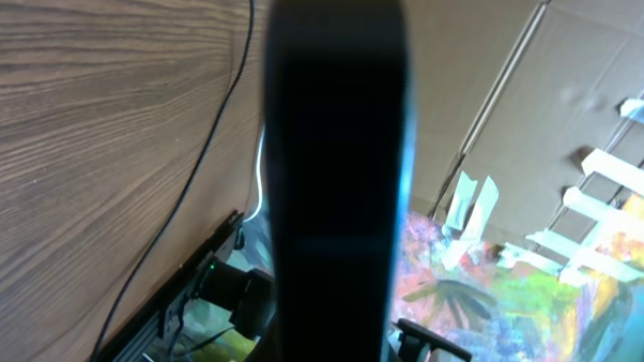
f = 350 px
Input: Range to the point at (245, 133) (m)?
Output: 0.565
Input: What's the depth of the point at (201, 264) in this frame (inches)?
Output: 20.9
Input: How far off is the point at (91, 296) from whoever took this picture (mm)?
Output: 337
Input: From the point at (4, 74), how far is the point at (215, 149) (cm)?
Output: 29.4
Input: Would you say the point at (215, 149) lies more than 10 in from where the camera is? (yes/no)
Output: yes
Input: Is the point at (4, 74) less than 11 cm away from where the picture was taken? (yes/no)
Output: no
